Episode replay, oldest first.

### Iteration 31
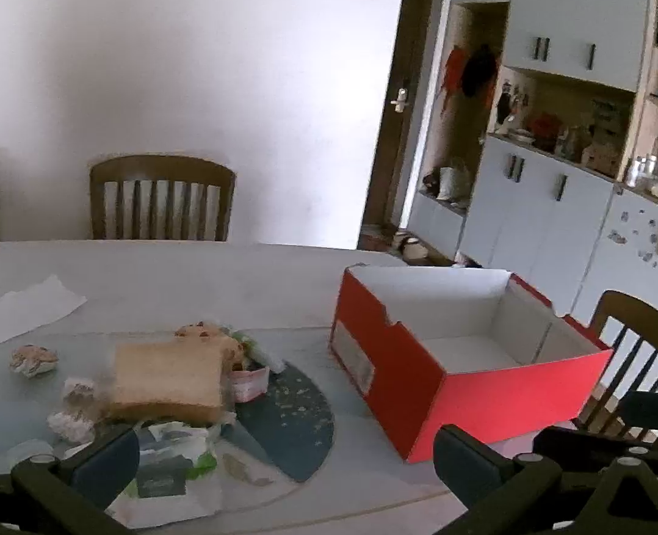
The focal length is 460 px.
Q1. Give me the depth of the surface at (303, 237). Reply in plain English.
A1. In this image, the depth of the surface at (303, 237) is roughly 65.2 inches.

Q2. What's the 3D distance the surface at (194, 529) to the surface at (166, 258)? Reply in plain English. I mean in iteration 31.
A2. The actual distance between the surface at (194, 529) and the surface at (166, 258) is close to 20.7 inches.


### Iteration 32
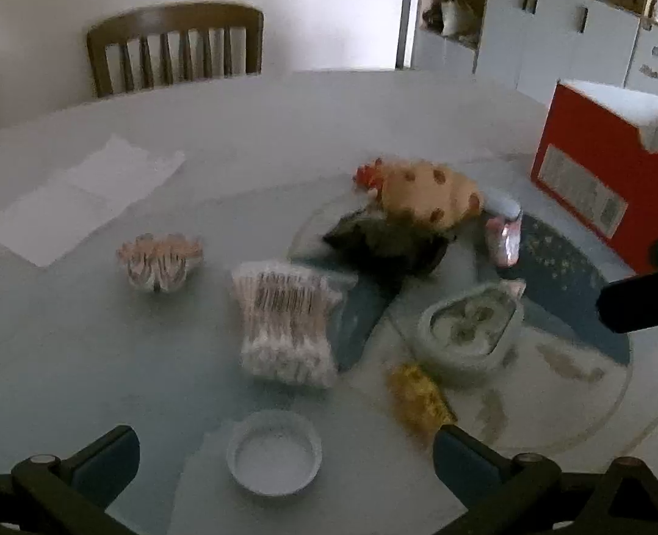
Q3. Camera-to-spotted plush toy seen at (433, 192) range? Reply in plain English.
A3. The distance between the lens and the spotted plush toy seen at (433, 192) is 11.9 inches.

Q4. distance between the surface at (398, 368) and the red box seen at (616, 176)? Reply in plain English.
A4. From the surface at (398, 368) to the red box seen at (616, 176) it is 10.5 inches.

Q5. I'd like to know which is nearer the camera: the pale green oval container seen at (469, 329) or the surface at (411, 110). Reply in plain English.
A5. Comparing how far the pale green oval container seen at (469, 329) and the surface at (411, 110) are from the camera, the nearer is the pale green oval container seen at (469, 329).

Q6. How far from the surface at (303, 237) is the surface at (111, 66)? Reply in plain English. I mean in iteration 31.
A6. The surface at (303, 237) lies at a distance from the surface at (111, 66) of about 34.9 inches.

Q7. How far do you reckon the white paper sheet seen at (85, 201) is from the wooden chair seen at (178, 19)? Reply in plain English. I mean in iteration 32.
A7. The straight-line distance between the white paper sheet seen at (85, 201) and the wooden chair seen at (178, 19) is 35.2 inches.

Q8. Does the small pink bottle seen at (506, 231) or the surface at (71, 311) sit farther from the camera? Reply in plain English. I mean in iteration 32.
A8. Comparing the surface at (71, 311) and the small pink bottle seen at (506, 231), the more distant object is the small pink bottle seen at (506, 231).

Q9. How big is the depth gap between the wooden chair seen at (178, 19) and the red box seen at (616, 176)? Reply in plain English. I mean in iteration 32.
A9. Relative to the red box seen at (616, 176), the wooden chair seen at (178, 19) is further back by 26.0 inches.

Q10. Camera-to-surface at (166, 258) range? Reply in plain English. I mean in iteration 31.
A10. From the lens, the surface at (166, 258) is about 29.4 inches away.

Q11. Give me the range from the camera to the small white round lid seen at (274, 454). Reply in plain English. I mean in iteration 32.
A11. The estimated depth of the small white round lid seen at (274, 454) from the camera is 7.4 inches.

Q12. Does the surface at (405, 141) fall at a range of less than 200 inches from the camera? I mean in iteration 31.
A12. yes

